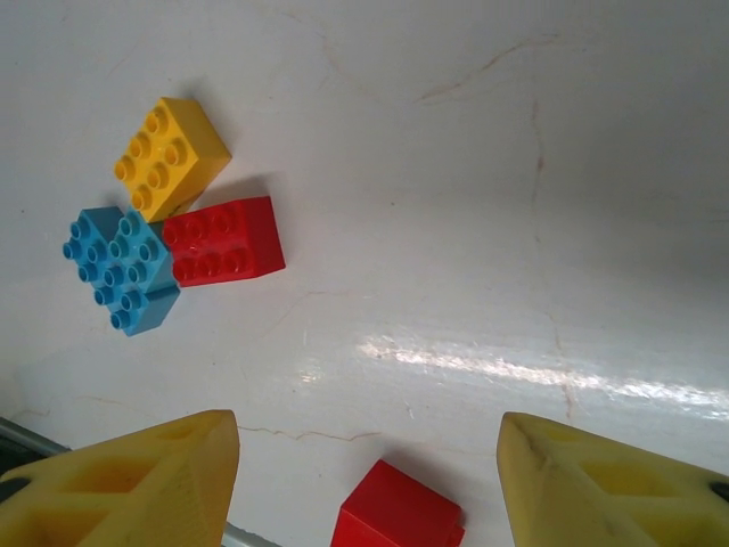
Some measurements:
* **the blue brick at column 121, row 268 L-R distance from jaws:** 12.4 centimetres left.
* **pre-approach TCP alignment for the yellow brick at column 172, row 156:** 8.2 centimetres left, then 3.2 centimetres up.
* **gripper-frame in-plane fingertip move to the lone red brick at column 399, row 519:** 1.2 centimetres right, then 8.5 centimetres down.
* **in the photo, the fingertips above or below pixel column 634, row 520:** Above.
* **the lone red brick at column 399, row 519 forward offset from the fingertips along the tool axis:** 3.9 centimetres.
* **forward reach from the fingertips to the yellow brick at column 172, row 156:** 11.8 centimetres.
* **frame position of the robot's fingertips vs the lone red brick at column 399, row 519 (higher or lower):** Higher.
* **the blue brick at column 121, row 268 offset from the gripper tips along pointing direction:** 13.1 centimetres.
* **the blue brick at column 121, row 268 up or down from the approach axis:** Down.
